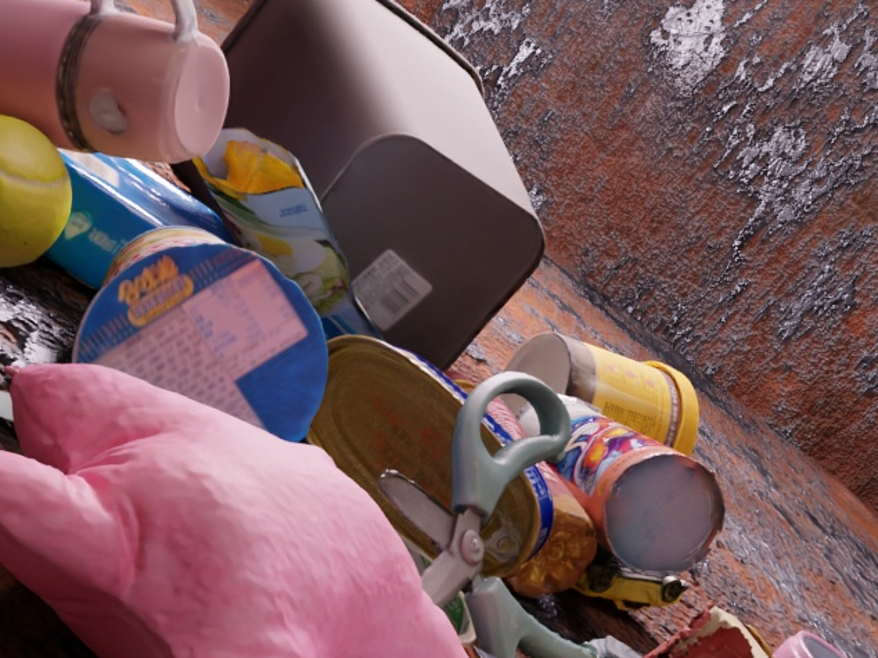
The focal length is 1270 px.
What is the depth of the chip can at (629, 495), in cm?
77.3
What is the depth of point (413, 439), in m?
0.616
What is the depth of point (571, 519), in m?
0.709
